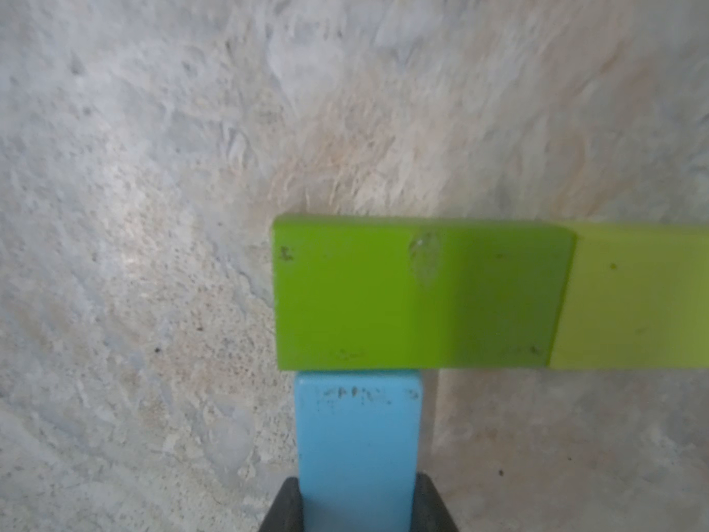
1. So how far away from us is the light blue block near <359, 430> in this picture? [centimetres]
7.6 centimetres
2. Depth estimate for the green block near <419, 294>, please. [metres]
0.071 metres
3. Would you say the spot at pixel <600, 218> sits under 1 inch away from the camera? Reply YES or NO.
NO
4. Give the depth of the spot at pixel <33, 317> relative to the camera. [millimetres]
81 millimetres
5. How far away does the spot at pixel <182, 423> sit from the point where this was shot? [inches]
3.6 inches
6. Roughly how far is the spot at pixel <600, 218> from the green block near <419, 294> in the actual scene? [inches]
2.1 inches
